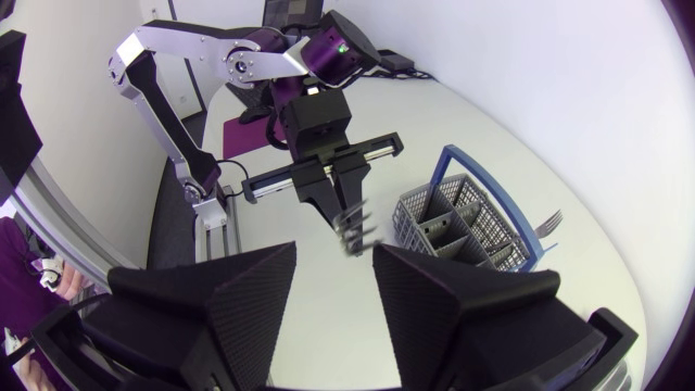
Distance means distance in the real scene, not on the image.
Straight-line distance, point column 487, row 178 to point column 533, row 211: 15in.
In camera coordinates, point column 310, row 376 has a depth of 12in.
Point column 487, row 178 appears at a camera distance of 11in.
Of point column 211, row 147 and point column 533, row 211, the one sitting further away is point column 211, row 147.
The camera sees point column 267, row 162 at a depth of 26in.
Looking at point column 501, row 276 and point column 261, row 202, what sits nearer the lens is point column 501, row 276.
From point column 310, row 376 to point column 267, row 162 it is 21in.
